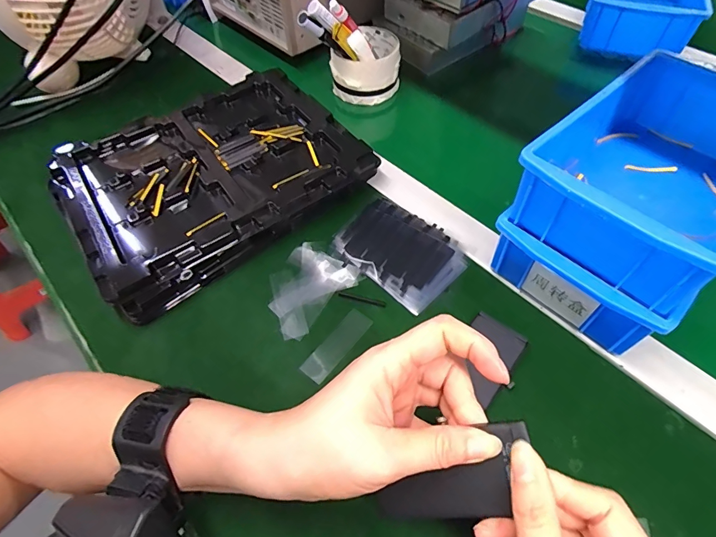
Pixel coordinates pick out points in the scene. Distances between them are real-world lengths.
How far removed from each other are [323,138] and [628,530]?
38.9 cm

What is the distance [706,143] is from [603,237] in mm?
181

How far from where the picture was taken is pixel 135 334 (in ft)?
1.122

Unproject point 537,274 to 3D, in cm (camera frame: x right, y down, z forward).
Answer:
(14.1, 0.5, 32.5)

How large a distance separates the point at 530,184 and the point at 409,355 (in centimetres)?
15.3

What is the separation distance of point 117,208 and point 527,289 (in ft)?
1.232

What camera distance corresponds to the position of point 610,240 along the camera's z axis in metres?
0.261

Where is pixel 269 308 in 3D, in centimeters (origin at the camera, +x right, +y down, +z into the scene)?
(-7.5, 3.4, 35.0)

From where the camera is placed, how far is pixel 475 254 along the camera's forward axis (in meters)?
0.375

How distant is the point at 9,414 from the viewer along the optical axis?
25.2 cm

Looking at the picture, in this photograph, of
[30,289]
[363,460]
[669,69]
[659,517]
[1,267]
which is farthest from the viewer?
[1,267]

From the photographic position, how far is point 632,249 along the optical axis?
0.252 m

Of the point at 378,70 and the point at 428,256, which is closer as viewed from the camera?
the point at 428,256

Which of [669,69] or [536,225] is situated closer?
[536,225]

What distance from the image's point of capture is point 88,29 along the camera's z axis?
469mm

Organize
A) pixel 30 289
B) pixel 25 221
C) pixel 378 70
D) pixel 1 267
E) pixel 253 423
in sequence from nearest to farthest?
pixel 253 423 < pixel 25 221 < pixel 378 70 < pixel 30 289 < pixel 1 267

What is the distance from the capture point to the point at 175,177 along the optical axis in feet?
1.319

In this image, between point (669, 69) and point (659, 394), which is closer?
point (659, 394)

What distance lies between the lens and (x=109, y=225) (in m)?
0.376

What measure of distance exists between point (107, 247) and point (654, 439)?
17.53 inches

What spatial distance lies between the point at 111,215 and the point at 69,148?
0.107 m

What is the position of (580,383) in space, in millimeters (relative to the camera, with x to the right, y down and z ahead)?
(167, 87, 311)

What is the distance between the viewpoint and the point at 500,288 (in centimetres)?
36.2
